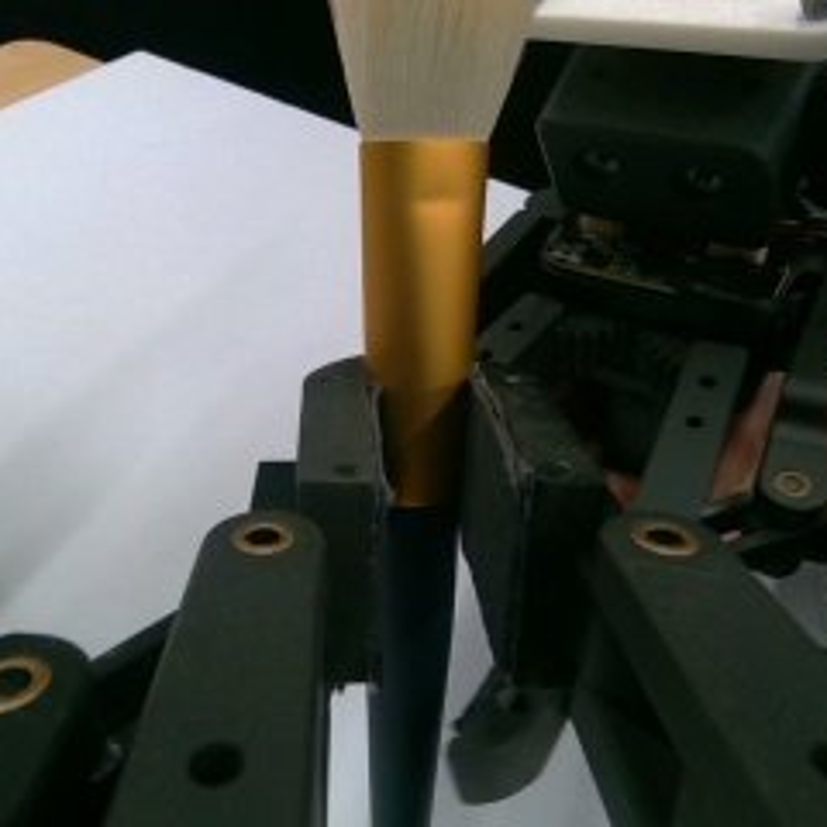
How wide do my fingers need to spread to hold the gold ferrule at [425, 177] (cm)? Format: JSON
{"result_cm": 1.2}
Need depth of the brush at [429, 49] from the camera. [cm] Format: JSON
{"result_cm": 7.4}
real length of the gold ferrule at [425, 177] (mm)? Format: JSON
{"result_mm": 42}
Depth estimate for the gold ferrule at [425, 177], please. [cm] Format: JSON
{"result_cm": 7.7}
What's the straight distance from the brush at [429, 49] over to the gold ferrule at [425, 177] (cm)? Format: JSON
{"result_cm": 1.2}
